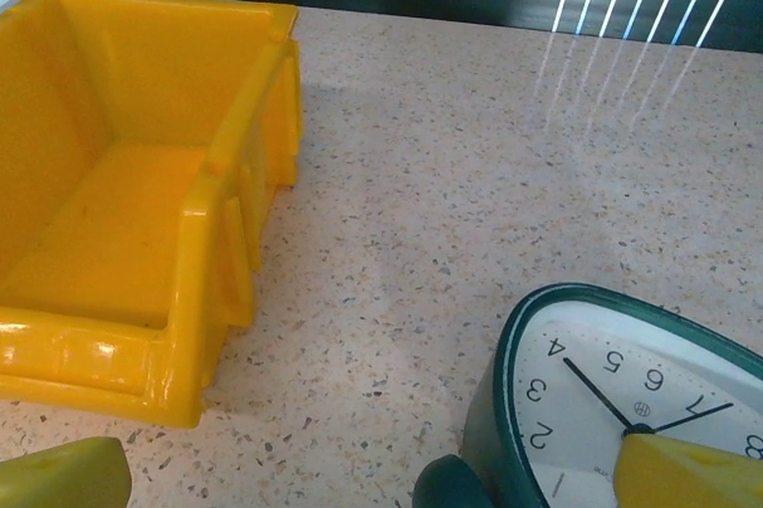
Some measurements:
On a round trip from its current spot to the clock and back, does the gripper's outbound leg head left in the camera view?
No
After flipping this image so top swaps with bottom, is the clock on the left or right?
Right
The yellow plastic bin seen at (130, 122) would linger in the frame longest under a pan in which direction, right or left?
Left
